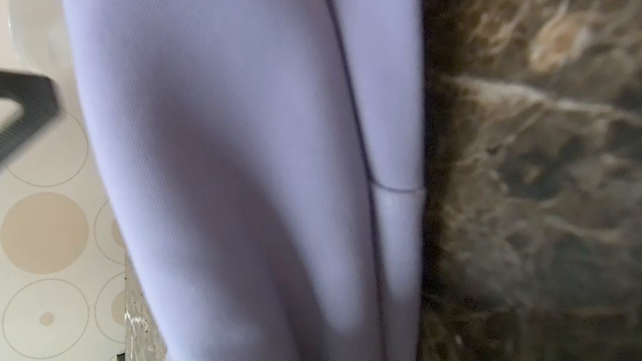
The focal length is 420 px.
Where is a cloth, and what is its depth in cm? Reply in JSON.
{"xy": [250, 83], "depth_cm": 7.1}
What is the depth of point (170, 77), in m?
0.068
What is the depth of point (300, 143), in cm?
7.3
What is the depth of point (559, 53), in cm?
6.2
